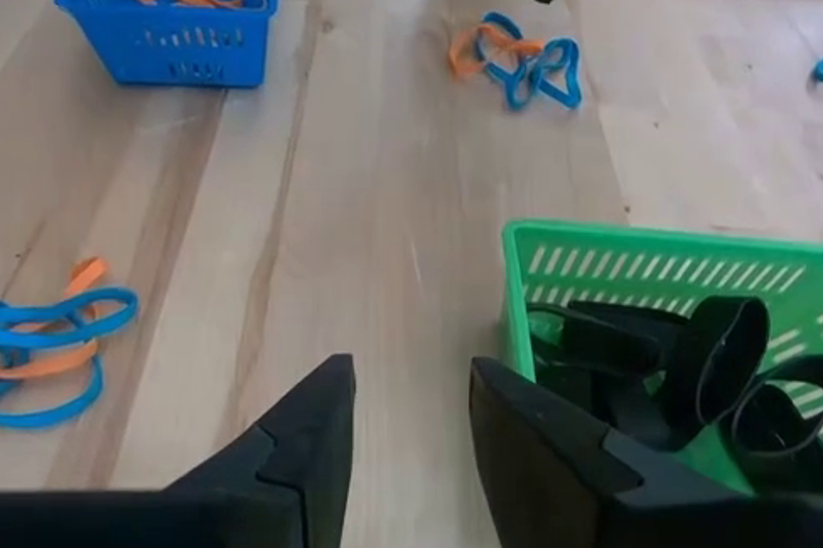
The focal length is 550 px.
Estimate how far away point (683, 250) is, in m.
0.222
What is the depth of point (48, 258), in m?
0.256
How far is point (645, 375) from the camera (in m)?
0.213
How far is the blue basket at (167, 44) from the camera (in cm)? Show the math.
Real span ≈ 9.7 cm
Opposite edges: (85, 32), (267, 32)
Span in pixels = 267 - 85 = 182 px
Distance from the camera = focal length · real span / span in pixels = 550 · 9.7 / 182 = 29.3 cm
